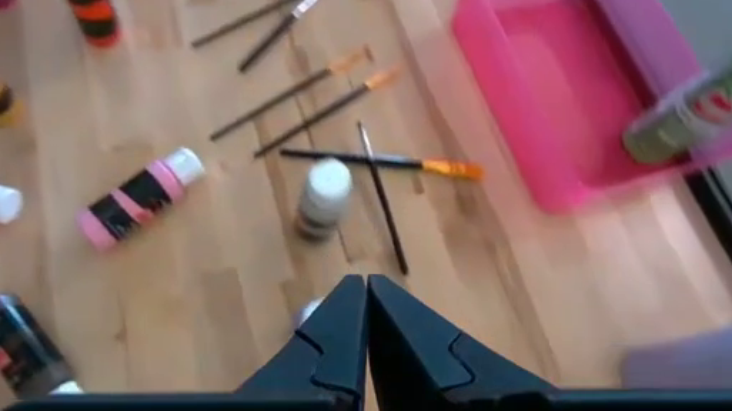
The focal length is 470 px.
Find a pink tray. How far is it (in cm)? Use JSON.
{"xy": [577, 49], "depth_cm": 50.2}
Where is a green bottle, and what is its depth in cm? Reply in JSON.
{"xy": [728, 93], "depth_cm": 36.1}
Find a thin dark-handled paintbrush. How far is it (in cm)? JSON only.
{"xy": [364, 136], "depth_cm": 42.5}
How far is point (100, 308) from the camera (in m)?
0.344
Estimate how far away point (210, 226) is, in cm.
37.7
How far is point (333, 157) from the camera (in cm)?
41.2
